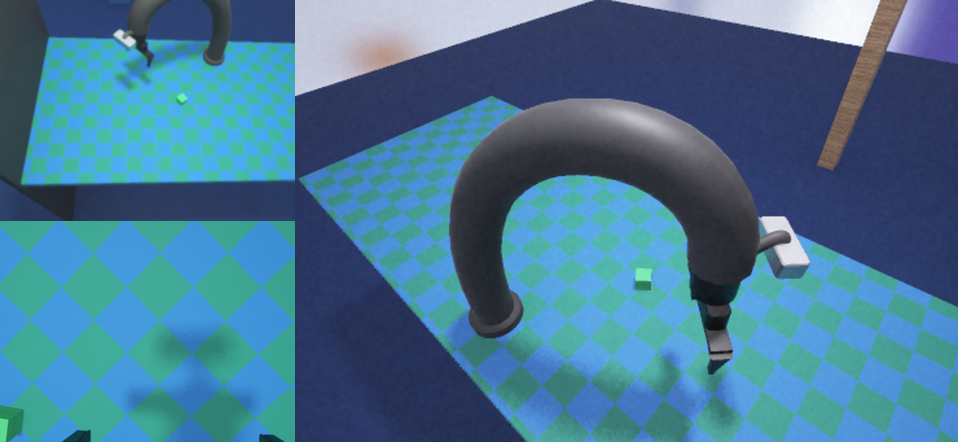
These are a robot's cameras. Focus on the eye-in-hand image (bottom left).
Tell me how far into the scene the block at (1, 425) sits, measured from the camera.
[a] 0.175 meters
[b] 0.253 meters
[b] 0.253 meters
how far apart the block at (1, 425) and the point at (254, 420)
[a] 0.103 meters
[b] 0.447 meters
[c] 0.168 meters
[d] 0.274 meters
[d] 0.274 meters
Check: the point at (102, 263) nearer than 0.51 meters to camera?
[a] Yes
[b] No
[a] Yes
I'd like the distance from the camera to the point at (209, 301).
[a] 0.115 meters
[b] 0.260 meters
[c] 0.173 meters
[b] 0.260 meters
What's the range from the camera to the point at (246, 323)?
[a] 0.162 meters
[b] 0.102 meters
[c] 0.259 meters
[c] 0.259 meters
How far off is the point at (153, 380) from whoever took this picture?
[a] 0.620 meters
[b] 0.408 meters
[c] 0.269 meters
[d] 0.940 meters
[c] 0.269 meters
